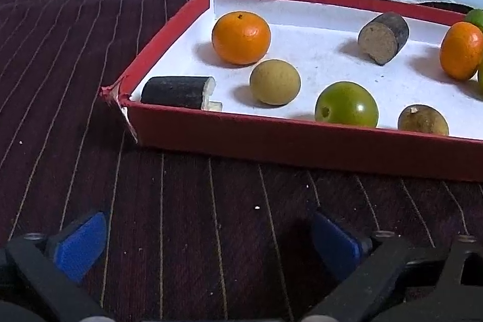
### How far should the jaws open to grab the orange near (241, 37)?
roughly 42 millimetres

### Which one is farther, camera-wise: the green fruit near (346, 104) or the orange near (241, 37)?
the orange

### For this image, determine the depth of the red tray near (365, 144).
roughly 167 millimetres

